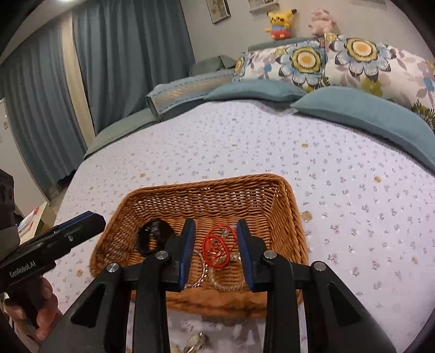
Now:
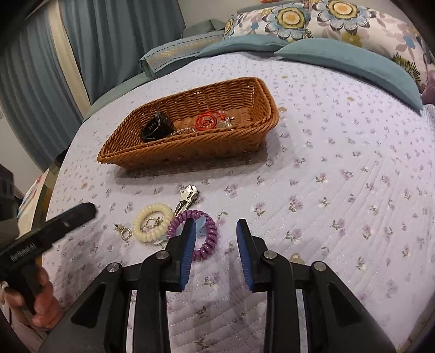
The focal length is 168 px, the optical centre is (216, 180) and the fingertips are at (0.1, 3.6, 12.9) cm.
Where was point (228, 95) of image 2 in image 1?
[244, 196]
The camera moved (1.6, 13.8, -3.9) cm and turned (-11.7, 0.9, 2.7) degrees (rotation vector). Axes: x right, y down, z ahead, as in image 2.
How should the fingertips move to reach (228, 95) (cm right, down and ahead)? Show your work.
Match in image 1: (244, 196)
Lens distortion: too large to triangulate
Depth ≈ 29.7 cm
Right of the camera ≈ 2.4 cm
Down from the camera ≈ -16.8 cm
Offset = (right, down, depth) - fingertips = (2.4, -16.8, 29.7) - (0.1, 3.6, 12.9) = (2.3, -20.4, 16.8) cm
Would the fingertips close on that exact spot? no
